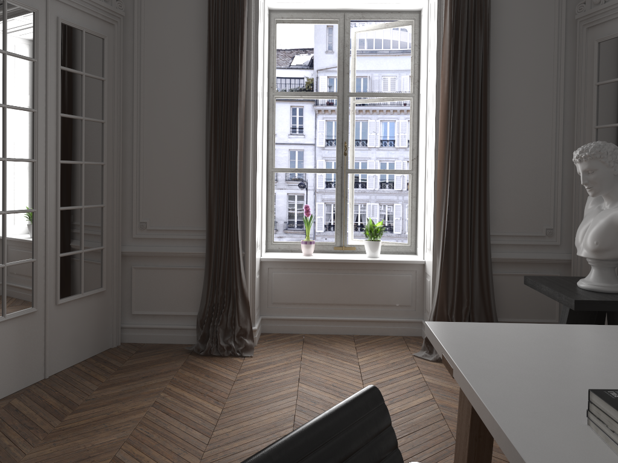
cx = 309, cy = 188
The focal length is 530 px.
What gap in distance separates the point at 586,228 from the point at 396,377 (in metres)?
1.63

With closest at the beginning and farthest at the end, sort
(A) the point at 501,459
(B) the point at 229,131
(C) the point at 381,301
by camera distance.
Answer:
1. (A) the point at 501,459
2. (B) the point at 229,131
3. (C) the point at 381,301

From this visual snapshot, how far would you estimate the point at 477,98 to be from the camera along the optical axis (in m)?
4.28

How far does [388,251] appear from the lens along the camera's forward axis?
16.9 ft

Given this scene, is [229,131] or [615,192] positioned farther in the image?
[229,131]

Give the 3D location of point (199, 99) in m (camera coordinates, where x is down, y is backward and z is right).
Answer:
(-0.74, -4.48, -0.92)

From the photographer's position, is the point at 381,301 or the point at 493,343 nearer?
the point at 493,343

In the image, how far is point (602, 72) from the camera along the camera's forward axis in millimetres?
4074

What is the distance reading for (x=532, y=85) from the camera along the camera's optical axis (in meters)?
4.41

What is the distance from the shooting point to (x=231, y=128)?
438 cm

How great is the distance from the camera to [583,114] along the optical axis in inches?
167

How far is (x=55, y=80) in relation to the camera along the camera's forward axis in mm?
3728

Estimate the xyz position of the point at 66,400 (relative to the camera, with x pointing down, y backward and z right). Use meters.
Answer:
(1.33, -3.34, -1.52)

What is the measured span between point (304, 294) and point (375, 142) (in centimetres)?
368

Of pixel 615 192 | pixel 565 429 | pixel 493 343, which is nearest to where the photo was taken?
pixel 565 429

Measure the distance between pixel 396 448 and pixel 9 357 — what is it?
10.0ft

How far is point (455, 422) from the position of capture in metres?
3.11

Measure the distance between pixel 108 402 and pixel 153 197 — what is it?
1.73 meters

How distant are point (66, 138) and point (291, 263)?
214cm

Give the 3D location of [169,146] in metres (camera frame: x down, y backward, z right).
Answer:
(-0.35, -4.49, -1.17)

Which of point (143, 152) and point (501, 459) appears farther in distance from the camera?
point (143, 152)

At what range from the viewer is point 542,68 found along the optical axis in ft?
14.5

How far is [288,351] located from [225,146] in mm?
1753
